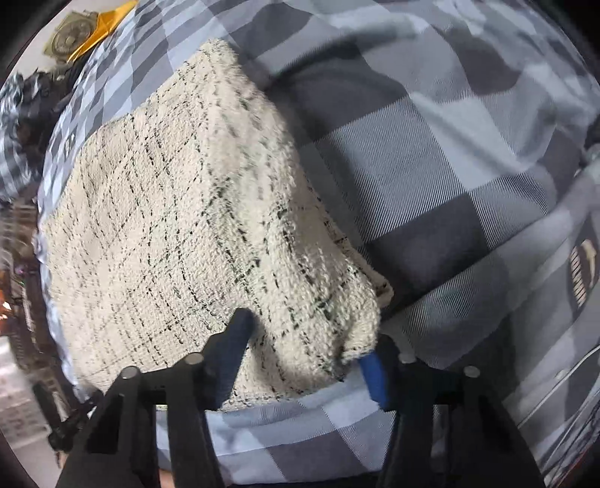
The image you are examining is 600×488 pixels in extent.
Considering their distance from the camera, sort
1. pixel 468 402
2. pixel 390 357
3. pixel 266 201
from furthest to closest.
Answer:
pixel 266 201 → pixel 390 357 → pixel 468 402

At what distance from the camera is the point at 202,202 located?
12.3 cm

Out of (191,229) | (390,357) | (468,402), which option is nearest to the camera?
(468,402)

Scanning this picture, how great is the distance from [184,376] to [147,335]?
12.7cm

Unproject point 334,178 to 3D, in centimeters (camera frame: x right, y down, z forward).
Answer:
(2.0, -4.6, 12.7)

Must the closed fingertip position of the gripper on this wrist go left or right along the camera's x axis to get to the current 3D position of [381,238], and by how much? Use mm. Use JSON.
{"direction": "right", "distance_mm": 44}

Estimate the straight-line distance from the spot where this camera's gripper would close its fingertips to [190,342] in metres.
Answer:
0.079

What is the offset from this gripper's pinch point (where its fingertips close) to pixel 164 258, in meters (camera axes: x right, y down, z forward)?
(-0.094, -0.036, 0.011)

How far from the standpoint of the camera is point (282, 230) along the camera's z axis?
0.095m

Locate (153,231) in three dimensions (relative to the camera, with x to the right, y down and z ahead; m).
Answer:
(-0.107, -0.020, 0.145)

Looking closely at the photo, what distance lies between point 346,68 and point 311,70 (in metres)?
0.025

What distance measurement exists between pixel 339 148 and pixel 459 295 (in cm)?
11.2

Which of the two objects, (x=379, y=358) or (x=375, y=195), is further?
(x=375, y=195)

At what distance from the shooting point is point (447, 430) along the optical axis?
50mm

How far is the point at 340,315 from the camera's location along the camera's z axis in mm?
89

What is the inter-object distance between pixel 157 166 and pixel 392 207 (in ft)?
0.539

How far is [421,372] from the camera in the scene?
0.066 m

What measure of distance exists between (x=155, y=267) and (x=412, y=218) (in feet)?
0.566

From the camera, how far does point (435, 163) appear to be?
4.20 inches

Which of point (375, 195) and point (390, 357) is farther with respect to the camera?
point (375, 195)

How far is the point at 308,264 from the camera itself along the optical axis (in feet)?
0.304

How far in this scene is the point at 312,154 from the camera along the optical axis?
0.426 feet

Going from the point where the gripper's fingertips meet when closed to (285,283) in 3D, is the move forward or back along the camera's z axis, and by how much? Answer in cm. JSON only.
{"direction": "back", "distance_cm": 3.5}

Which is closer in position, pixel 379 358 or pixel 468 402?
pixel 468 402

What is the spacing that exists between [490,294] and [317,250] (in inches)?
4.38

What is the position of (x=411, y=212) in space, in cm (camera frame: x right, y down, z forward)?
(6.1, -2.5, 11.5)

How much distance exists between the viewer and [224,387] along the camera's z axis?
7.3 cm
